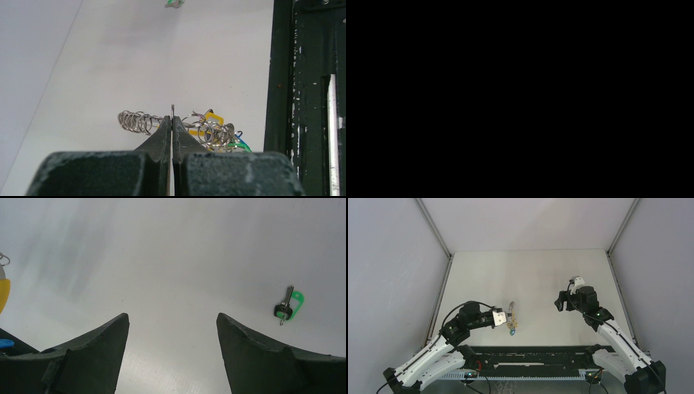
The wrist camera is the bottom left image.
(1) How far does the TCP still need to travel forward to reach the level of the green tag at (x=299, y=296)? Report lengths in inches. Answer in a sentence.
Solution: The axial distance from the jaws to the green tag at (x=299, y=296) is 3.3 inches.
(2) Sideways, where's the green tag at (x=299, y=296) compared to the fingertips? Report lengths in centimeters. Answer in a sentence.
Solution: Compared with the fingertips, the green tag at (x=299, y=296) sits off to the side by 19.2 centimeters to the right.
